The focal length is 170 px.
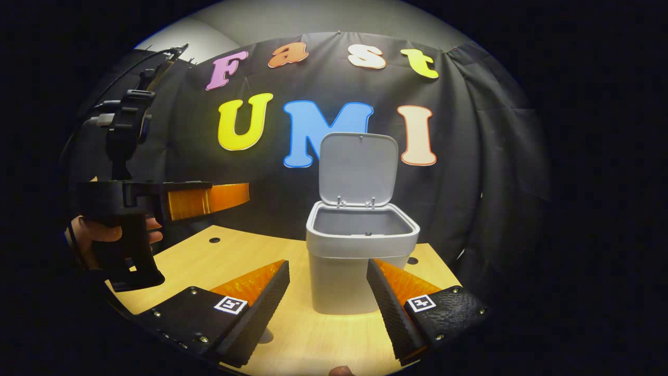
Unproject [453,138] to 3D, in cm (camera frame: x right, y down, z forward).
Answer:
(53.3, -25.0, 57.6)

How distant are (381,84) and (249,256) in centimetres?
93.0

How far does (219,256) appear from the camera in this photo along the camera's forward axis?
0.457 m

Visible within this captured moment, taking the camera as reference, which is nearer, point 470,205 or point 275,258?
point 275,258

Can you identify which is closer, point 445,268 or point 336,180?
point 336,180

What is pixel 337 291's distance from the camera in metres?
0.265

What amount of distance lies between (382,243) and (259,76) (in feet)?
2.893

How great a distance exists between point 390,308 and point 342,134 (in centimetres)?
36.8

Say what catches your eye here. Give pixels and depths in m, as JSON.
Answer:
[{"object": "small grey plastic desktop bin", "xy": [359, 256], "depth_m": 0.237}, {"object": "light wooden desktop", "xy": [244, 256], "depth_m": 0.495}]

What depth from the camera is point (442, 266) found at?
0.500m

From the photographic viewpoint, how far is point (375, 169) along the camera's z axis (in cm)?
40.3

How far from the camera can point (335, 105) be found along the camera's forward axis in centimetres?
59.2

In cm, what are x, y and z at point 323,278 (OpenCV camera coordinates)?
(-1.7, 17.9, 25.6)

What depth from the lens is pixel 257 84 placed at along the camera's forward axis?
22.73 inches

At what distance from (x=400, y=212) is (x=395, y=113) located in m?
0.470

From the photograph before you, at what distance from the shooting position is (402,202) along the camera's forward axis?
63.8 cm

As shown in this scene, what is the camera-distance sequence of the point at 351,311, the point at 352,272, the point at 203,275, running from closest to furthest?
the point at 352,272 → the point at 351,311 → the point at 203,275

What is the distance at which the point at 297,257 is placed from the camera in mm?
548
